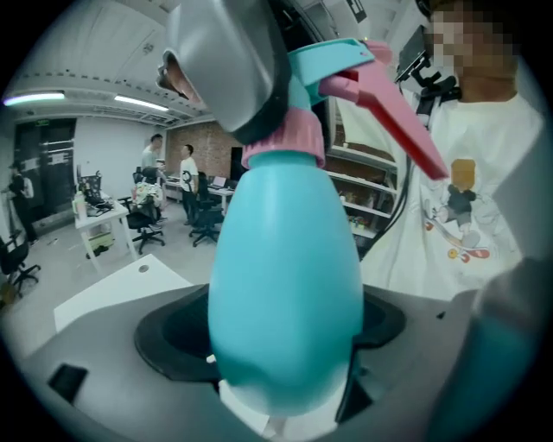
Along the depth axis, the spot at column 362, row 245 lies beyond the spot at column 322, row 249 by 2.15 metres.
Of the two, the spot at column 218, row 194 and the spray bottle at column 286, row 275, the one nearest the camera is the spray bottle at column 286, row 275.
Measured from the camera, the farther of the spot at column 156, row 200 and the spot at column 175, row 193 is the spot at column 175, row 193.
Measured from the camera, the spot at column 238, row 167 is 2.78 metres away.
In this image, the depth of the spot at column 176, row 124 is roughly 3.04 metres.
